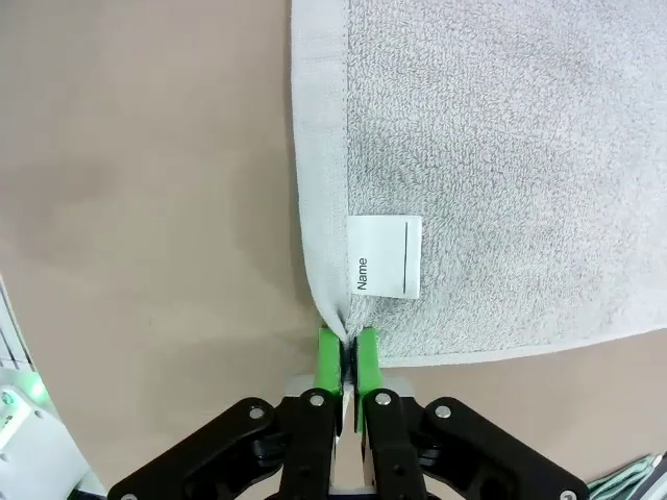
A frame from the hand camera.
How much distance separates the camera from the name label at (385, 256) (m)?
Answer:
0.142
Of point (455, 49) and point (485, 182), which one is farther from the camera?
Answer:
point (485, 182)
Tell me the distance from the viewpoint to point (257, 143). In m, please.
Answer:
0.124
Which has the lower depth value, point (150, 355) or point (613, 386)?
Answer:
point (150, 355)
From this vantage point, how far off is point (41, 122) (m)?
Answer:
0.109
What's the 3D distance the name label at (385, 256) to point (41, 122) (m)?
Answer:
0.148
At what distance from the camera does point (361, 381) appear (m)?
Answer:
0.115
